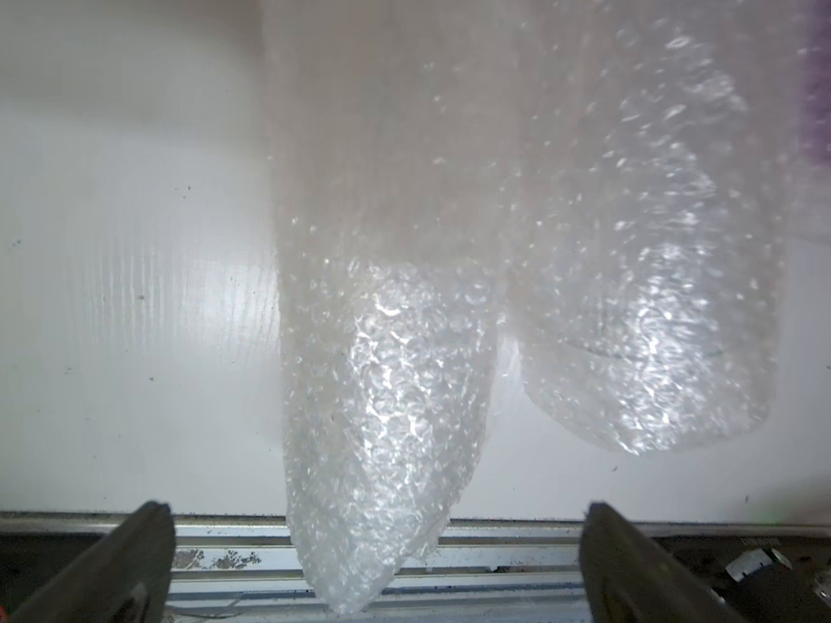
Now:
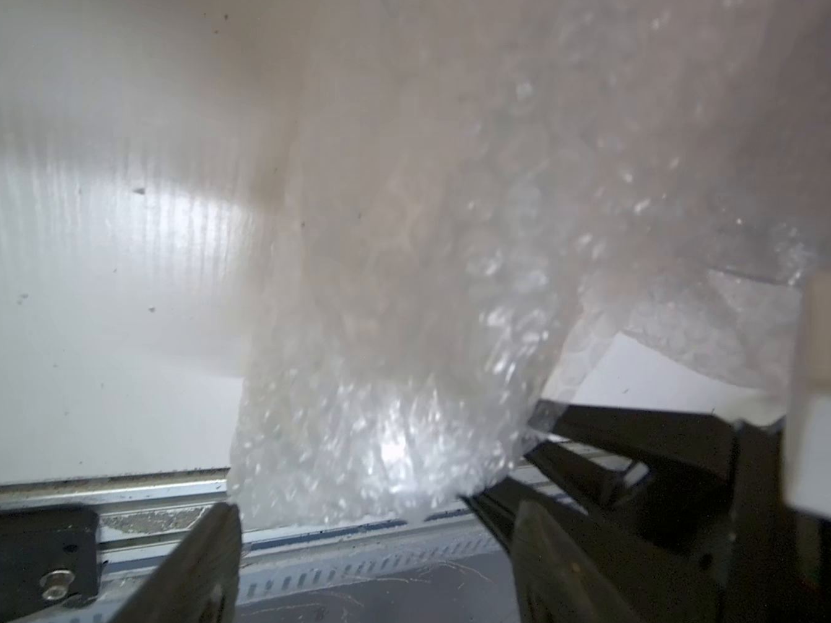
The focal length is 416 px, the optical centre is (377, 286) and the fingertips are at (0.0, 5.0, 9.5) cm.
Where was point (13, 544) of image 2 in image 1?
[53, 561]
